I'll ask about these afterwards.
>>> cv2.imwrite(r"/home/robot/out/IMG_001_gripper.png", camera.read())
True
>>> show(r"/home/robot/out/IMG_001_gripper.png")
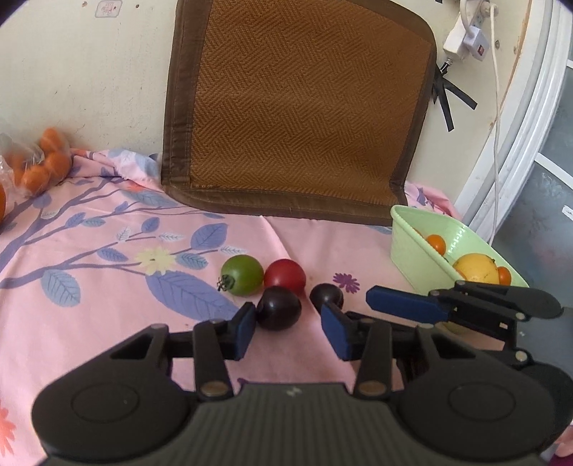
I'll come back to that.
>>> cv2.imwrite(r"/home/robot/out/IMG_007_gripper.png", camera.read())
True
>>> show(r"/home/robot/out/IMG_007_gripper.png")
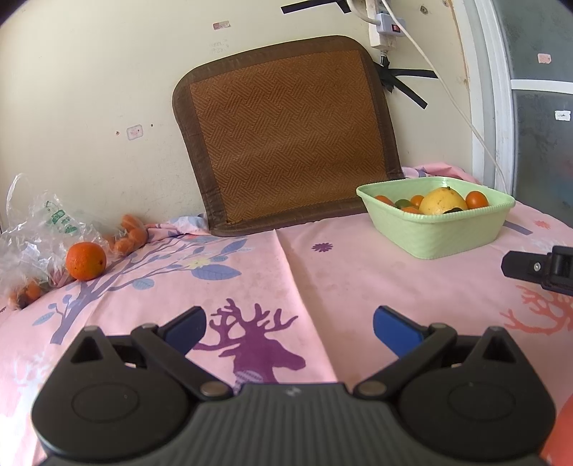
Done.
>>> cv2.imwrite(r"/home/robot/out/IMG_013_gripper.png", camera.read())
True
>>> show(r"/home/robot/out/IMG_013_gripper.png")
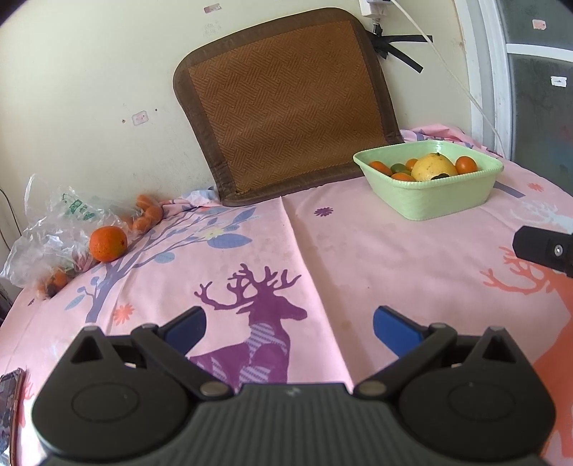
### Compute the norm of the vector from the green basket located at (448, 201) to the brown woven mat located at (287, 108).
13.3 inches.

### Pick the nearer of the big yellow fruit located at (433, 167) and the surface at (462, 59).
The big yellow fruit located at (433, 167).

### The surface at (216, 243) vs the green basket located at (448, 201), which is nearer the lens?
The green basket located at (448, 201).

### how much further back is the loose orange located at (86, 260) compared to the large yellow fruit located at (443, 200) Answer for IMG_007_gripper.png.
2.2 inches.

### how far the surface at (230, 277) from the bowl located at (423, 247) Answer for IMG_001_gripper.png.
6.8 inches.

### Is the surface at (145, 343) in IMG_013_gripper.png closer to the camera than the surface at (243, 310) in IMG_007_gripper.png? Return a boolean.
True

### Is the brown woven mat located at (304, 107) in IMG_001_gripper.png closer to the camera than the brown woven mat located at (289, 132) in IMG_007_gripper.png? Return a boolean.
True

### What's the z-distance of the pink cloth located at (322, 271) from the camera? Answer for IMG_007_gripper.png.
10.5 inches.

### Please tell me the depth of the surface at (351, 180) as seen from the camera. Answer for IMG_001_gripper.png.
15.9 inches.

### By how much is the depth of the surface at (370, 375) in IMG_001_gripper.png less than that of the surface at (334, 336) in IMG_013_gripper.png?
4.8 inches.

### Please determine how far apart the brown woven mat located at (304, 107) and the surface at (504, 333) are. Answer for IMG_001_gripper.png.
12.7 inches.

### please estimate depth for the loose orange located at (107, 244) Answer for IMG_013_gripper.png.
14.4 inches.

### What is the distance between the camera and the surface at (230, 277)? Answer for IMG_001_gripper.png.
6.6 inches.

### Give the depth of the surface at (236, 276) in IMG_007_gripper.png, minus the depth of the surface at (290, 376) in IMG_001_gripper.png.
5.7 inches.

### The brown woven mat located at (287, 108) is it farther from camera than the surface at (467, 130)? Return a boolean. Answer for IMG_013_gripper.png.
False

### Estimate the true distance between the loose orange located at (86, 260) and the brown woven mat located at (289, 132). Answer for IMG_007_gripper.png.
15.9 inches.

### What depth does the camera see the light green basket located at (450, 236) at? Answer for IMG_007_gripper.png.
9.2 inches.

